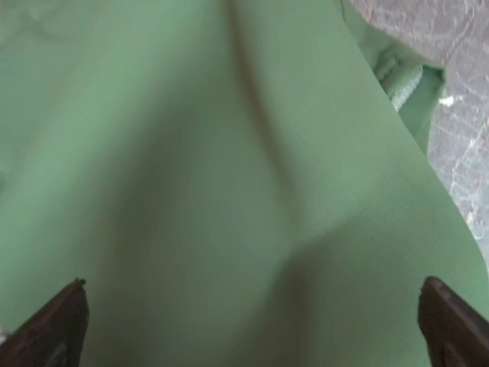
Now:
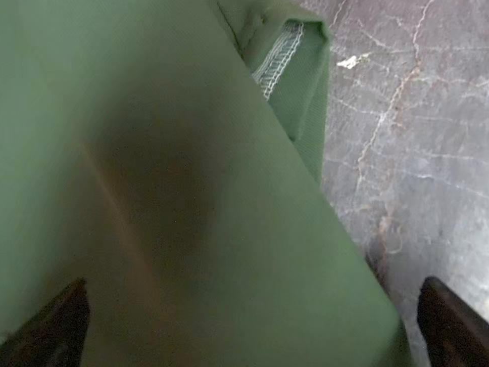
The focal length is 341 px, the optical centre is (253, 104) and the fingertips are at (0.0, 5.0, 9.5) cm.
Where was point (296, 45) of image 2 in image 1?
[415, 82]
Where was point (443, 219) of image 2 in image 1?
out of view
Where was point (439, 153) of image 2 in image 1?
out of view
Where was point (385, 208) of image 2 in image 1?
[471, 206]
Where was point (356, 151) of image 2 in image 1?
[451, 164]
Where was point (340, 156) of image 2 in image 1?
[438, 166]
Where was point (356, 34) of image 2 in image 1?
[454, 82]
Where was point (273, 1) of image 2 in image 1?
[405, 52]
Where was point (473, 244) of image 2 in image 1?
out of view
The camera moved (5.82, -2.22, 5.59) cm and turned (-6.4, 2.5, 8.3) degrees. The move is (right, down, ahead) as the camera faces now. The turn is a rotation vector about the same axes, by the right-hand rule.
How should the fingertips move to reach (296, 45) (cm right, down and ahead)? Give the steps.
Match in image 1: (415, 82)
Lens distortion: small
Corrected for the turn = (415, 82) rotated by (6.4, -2.5, -8.3) degrees = (392, 22)
Shift in x = 392 − 296 = 96 px
Pixels from centre = 392 − 253 = 139 px
Depth = (focal length × move right − pixels from centre × move ahead) ÷ shift = (341 × 5.82 − 139 × 5.59) ÷ 96 = (1984.62 − 777.01) ÷ 96 = 1207.61 ÷ 96 = 12.6 cm
Right of the camera ≈ 1.6 cm
Down from the camera ≈ -2.0 cm
Offset = (right, down, depth) − fingertips = (1.6, -2.0, 12.6) − (0.0, 5.0, 9.5) = (1.6, -7.0, 3.1) cm
Between the fingers? no
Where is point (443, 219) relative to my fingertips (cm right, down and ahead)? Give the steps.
Match in image 1: out of view, so can't triangulate
Estimated depth ≈ 11.5 cm
Right of the camera ≈ 6.4 cm
Down from the camera ≈ 3.6 cm
Offset = (right, down, depth) − fingertips = (6.4, 3.6, 11.5) − (0.0, 5.0, 9.5) = (6.4, -1.4, 2.0) cm
Between the fingers? no
